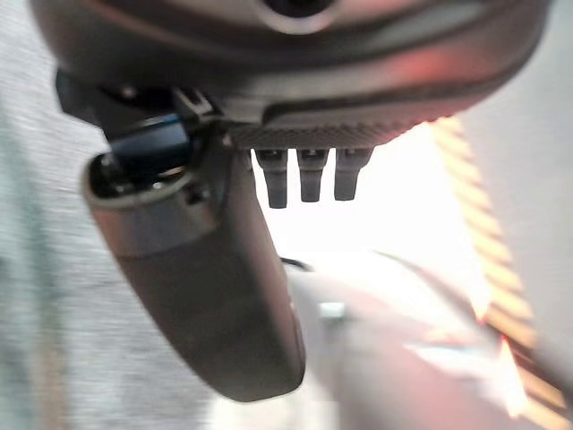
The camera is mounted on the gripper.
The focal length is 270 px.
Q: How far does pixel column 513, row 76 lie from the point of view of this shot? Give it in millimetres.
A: About 54 millimetres.
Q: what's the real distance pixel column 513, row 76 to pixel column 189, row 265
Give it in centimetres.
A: It's about 7.7 centimetres.
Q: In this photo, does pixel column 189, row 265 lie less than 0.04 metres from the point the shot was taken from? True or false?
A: False.
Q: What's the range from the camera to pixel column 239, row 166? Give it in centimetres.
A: It's 6.4 centimetres away.
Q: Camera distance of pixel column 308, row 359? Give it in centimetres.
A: Close to 20.8 centimetres.
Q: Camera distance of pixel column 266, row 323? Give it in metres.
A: 0.075 metres, roughly.
